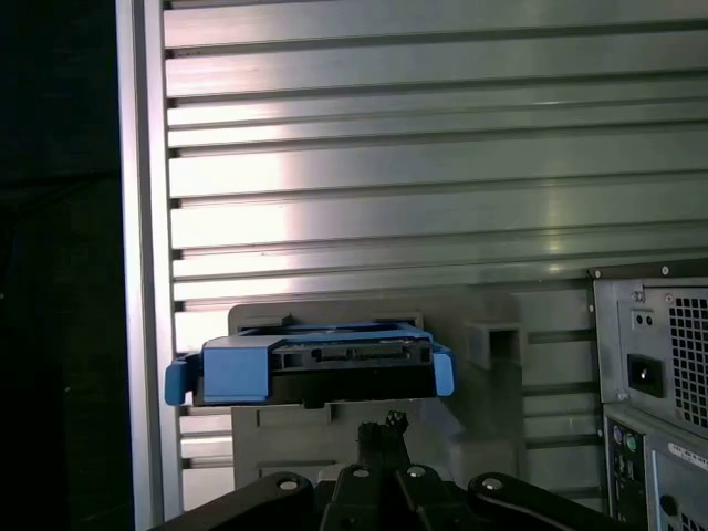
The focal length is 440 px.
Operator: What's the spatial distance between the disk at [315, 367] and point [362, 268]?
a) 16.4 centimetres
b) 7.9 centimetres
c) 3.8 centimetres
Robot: a) 16.4 centimetres
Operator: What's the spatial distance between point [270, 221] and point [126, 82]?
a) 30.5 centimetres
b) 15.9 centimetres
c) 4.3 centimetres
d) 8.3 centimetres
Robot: b) 15.9 centimetres
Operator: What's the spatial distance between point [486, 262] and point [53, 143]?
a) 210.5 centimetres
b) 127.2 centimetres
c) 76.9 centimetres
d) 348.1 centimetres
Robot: b) 127.2 centimetres
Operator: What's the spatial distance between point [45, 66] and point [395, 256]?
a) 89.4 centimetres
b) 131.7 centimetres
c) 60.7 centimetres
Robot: b) 131.7 centimetres
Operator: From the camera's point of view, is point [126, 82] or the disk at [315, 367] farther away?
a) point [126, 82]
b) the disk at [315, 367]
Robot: a) point [126, 82]
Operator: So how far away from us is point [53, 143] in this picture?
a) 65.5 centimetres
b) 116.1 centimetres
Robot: b) 116.1 centimetres
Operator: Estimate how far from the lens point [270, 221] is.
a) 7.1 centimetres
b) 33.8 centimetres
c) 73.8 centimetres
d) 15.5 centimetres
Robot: b) 33.8 centimetres
